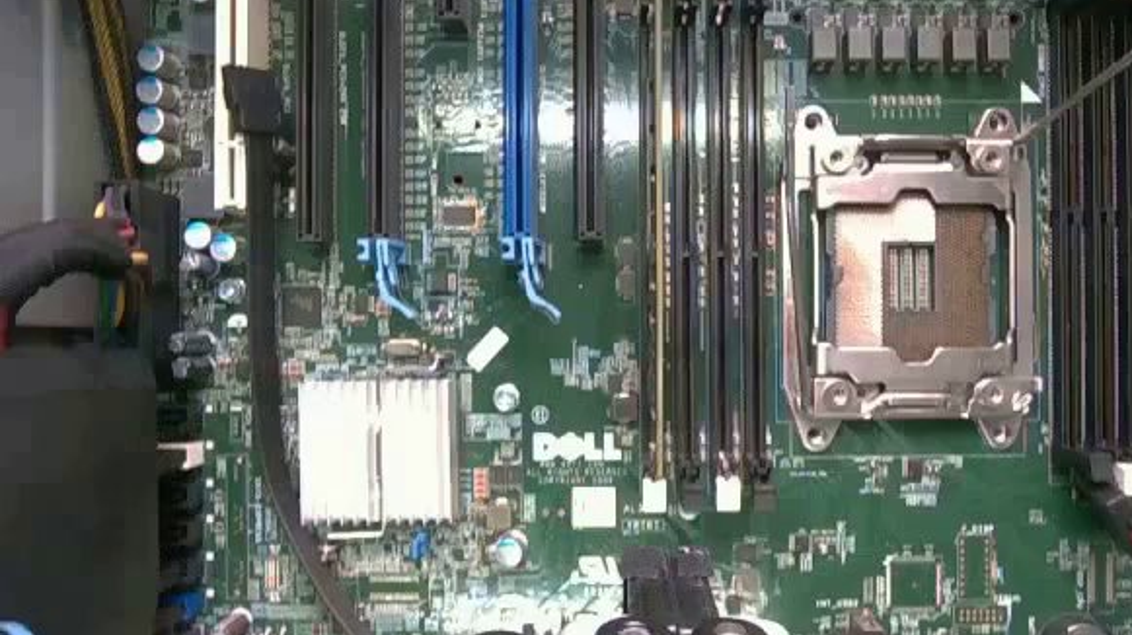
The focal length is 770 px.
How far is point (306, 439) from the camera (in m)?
0.217
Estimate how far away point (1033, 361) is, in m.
0.225
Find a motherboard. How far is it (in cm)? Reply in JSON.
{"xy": [682, 248], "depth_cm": 22.5}
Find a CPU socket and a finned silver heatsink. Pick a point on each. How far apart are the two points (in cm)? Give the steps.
CPU socket: pixel (906, 263), depth ~ 22.4 cm
Finned silver heatsink: pixel (375, 435), depth ~ 21.8 cm
Gap across the image ~ 16.1 cm
Depth gap = 22.4 - 21.8 = 0.6 cm
Total distance = sqrt(gap across the image**2 + depth gap**2) = sqrt(16.1**2 + 0.6**2) = 16.1 cm
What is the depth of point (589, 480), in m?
0.225
